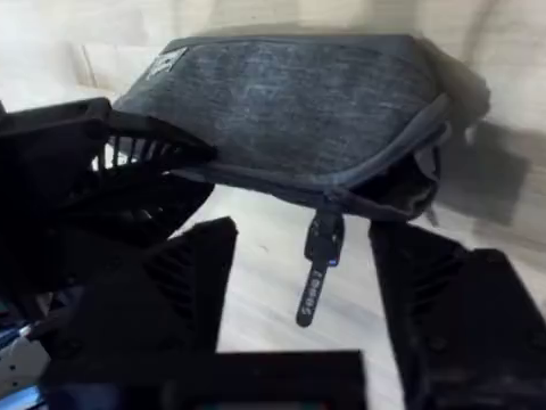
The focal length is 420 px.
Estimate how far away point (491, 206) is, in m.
0.223
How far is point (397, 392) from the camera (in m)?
0.333
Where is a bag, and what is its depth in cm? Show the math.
Position in the image: (315, 108)
Endpoints: (236, 186), (410, 37)
Apparent size = √((410 - 236)² + (186 - 37)²) = 229 px
Actual size ≈ 11.1 cm
Depth = focal length × actual size / apparent size = 420 × 11.1 / 229 = 20.4 cm
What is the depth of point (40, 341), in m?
0.499
